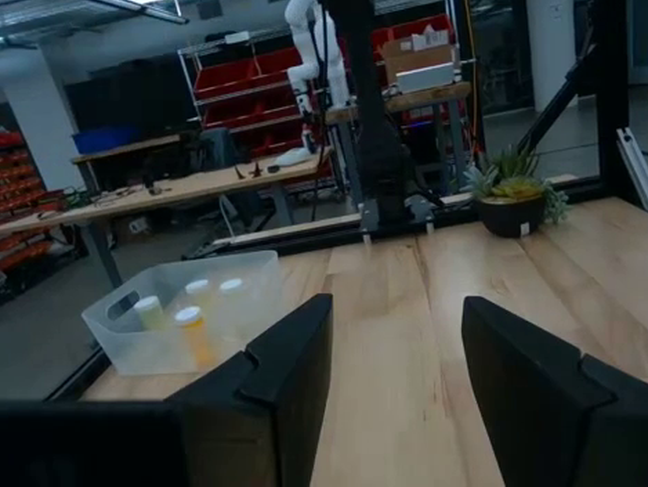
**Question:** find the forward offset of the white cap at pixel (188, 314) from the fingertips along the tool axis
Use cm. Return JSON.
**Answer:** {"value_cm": 31.3}

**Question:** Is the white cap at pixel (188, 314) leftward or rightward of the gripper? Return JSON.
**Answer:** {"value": "left"}

